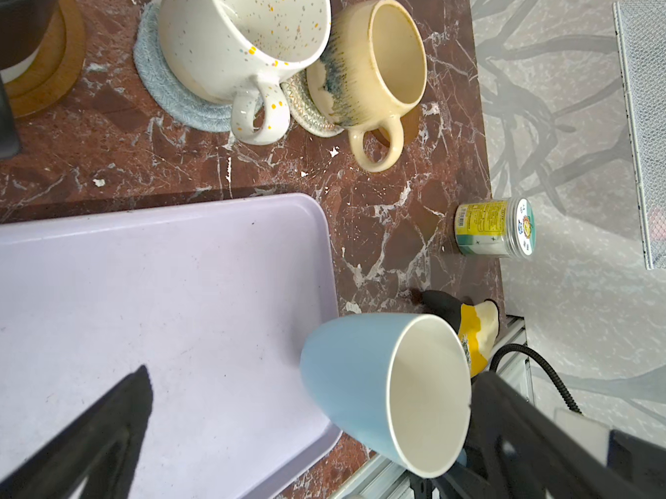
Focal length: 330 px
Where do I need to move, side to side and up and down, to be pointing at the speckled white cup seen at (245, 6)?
4.9 cm to the left; 9.9 cm up
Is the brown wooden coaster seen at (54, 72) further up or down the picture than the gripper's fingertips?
up
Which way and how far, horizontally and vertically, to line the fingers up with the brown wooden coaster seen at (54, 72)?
14.9 cm to the left; 6.4 cm up
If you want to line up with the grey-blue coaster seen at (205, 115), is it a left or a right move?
left
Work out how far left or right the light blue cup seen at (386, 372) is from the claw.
4.5 cm to the right
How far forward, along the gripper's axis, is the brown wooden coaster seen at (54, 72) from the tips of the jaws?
14.7 cm
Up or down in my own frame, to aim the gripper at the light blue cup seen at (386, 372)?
down
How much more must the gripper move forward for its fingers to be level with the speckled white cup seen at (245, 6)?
24.1 cm
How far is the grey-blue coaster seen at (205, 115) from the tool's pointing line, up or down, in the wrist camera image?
2.8 cm up
